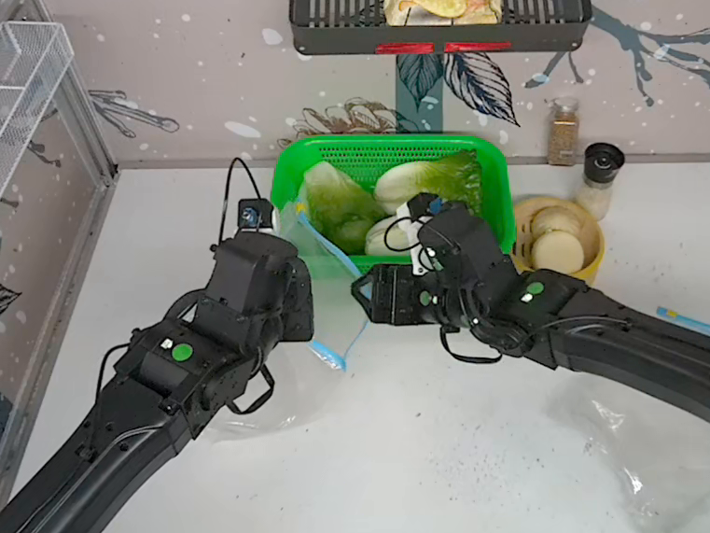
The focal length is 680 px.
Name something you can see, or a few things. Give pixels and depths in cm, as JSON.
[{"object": "black top pepper grinder", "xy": [603, 161], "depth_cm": 108.1}, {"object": "glass spice shaker", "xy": [563, 117], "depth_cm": 120.4}]
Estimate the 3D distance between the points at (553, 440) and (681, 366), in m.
0.43
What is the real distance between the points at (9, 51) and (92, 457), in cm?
69.7
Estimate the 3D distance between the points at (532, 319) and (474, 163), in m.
0.53
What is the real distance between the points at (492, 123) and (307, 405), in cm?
62.1
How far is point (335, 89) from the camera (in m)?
1.18
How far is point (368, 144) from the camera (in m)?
1.16
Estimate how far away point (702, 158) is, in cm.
126.4
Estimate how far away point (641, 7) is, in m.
1.07
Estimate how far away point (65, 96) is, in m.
1.13
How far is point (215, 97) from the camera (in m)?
1.18
